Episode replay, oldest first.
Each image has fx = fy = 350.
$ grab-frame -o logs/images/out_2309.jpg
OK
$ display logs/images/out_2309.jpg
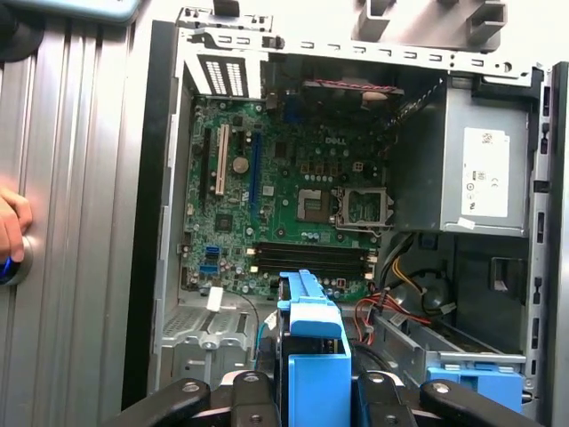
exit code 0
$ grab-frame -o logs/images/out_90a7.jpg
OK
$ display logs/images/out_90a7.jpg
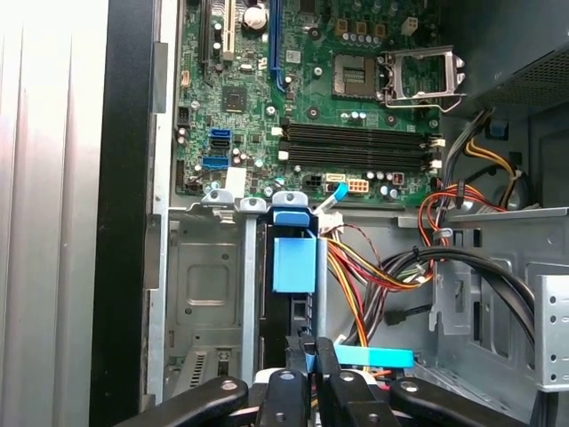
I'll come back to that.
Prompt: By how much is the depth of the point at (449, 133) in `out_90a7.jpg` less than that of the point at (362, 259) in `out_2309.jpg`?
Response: 0.095 m

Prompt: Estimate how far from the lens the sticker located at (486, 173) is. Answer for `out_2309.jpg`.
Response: 0.312 m

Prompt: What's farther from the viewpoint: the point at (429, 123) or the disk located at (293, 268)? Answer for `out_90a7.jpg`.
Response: the point at (429, 123)

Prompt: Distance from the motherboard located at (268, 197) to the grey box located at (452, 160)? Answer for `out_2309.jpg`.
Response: 0.216 m

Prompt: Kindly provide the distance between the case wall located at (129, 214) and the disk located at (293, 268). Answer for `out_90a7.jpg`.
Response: 0.077 m

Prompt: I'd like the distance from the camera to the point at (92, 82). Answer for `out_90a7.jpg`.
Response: 0.311 m

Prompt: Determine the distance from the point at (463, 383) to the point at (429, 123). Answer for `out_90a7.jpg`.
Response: 0.232 m

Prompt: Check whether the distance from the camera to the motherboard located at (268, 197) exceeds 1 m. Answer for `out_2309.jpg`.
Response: no

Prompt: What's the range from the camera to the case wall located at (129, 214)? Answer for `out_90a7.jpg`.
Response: 0.143 m

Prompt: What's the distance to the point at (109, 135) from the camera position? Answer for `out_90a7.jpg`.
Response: 0.143 m

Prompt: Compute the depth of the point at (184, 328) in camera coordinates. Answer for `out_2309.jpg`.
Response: 0.338 m

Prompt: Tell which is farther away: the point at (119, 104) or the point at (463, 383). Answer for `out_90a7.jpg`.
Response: the point at (463, 383)

